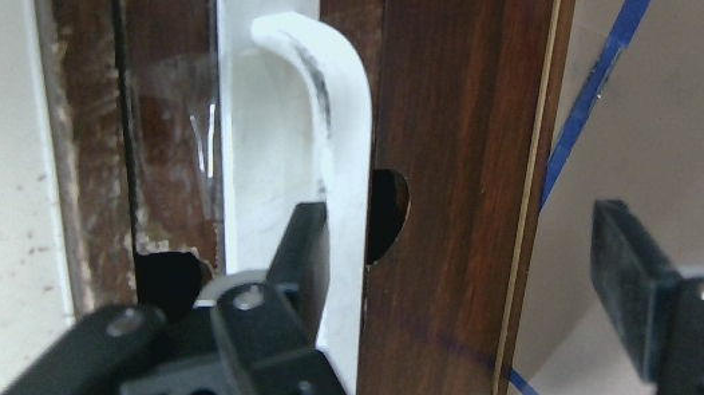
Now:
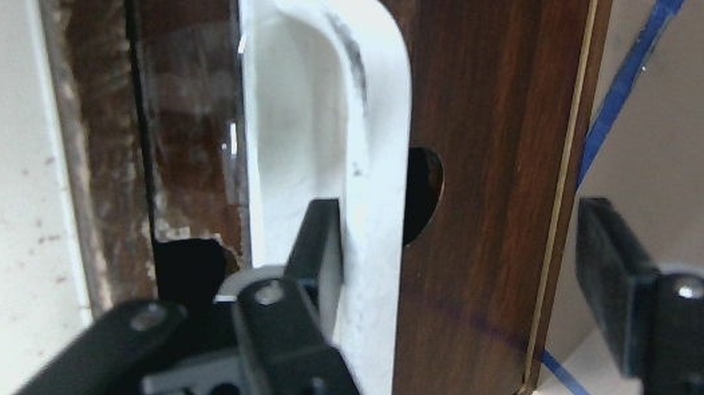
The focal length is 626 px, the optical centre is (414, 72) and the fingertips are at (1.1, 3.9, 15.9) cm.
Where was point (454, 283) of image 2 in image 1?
[420, 300]
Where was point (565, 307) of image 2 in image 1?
[529, 326]
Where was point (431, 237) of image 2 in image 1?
[398, 255]
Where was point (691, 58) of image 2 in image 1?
[641, 87]
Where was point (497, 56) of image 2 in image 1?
[459, 85]
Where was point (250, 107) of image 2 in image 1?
[227, 130]
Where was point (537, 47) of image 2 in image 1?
[498, 76]
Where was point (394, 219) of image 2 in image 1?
[357, 232]
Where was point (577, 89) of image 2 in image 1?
[538, 114]
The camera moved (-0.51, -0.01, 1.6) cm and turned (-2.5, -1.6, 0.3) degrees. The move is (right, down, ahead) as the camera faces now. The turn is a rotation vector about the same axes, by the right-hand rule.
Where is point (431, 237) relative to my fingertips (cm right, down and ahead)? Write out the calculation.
Match in image 1: (398, 255)
Lens distortion: small
Corrected for the turn = (398, 255) rotated by (2.5, 1.6, -0.3) degrees = (416, 226)
Shift in x = 416 - 431 = -15 px
Pixels from centre = 416 - 414 = 2 px
Depth = (focal length * move right - pixels from centre * move ahead) / shift = (626 * (-0.51) - 2 * 1.6) / (-15) = (-319.26 - 3.2) / (-15) = -322.46 / (-15) = 21.5 cm
Right of the camera = (x - centre x) * depth / focal length = (431 - 414) * 21.5 / 626 = 0.6 cm
Down from the camera = (y - centre y) * depth / focal length = (237 - 72) * 21.5 / 626 = 5.7 cm
From the fingertips = (right, down, depth) - fingertips = (0.6, 5.7, 21.5) - (1.1, 3.9, 15.9) = (-0.5, 1.8, 5.6) cm
If I closed now, would that point be between the fingertips? no
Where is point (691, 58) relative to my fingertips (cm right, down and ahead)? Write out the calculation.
Match in image 1: (641, 87)
Lens distortion: small
Corrected for the turn = (641, 87) rotated by (2.5, 1.6, -0.3) degrees = (661, 58)
Shift in x = 661 - 691 = -30 px
Pixels from centre = 661 - 414 = 247 px
Depth = (focal length * move right - pixels from centre * move ahead) / shift = (626 * (-0.51) - 247 * 1.6) / (-30) = (-319.26 - 395.2) / (-30) = -714.46 / (-30) = 23.8 cm
Right of the camera = (x - centre x) * depth / focal length = (691 - 414) * 23.8 / 626 = 10.5 cm
Down from the camera = (y - centre y) * depth / focal length = (58 - 72) * 23.8 / 626 = -0.5 cm
From the fingertips = (right, down, depth) - fingertips = (10.5, -0.5, 23.8) - (1.1, 3.9, 15.9) = (9.4, -4.4, 7.9) cm
If I closed now, would that point be between the fingertips? no
